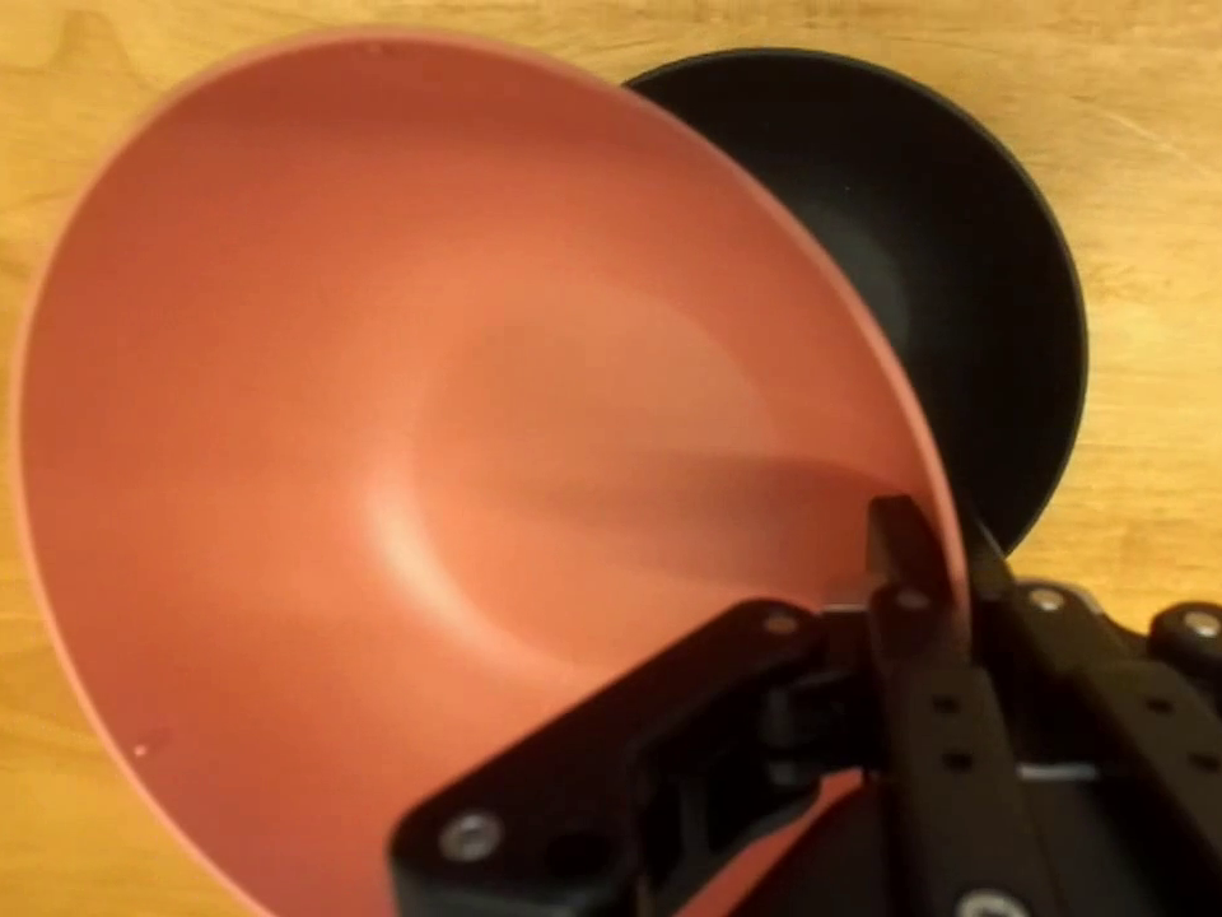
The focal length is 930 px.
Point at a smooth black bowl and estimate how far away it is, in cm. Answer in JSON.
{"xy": [904, 186], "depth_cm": 27.2}
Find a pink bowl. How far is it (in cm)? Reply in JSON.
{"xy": [462, 399], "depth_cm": 21.0}
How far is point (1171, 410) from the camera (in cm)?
32.5
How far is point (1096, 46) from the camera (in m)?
0.283
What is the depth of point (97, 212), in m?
0.151
